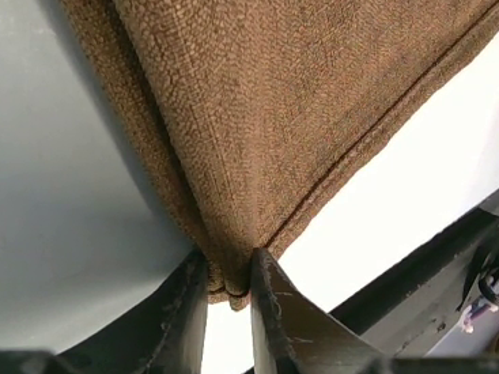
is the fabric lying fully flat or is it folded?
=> it's folded and bunched up where it's being held.
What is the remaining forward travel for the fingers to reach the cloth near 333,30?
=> about 4.3 centimetres
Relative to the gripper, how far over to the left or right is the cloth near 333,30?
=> right by 3.0 centimetres
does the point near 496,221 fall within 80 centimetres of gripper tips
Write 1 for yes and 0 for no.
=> 1
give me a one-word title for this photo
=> gripping
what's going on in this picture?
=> a dark two-fingered gripper is pinching the corner of a brown cloth over a pale surface.
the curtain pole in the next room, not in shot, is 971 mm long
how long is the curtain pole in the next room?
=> it's 971 mm long.
